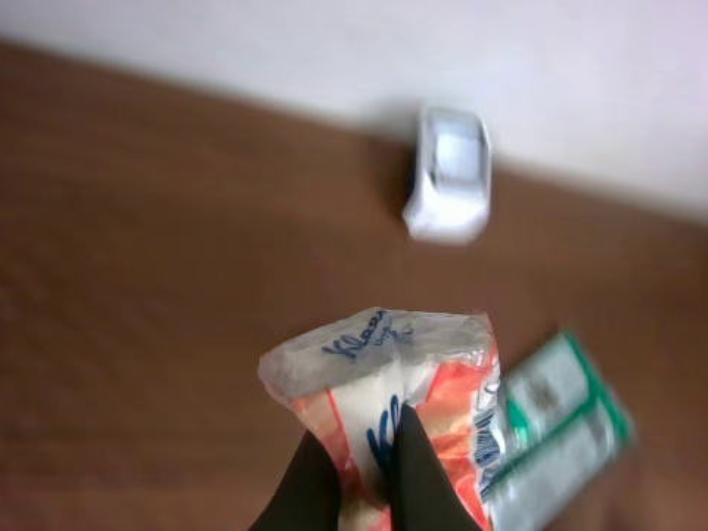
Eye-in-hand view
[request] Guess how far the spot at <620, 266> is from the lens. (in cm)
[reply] Roughly 67.3 centimeters.
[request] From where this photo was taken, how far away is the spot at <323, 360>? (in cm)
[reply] Roughly 9.2 centimeters.
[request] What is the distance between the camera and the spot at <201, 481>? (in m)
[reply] Roughly 0.409 meters.
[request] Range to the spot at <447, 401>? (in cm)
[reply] Roughly 10.1 centimeters.
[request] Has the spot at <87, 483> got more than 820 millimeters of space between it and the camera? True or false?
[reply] False.
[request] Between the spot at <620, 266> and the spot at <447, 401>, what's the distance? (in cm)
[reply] Roughly 67.8 centimeters.
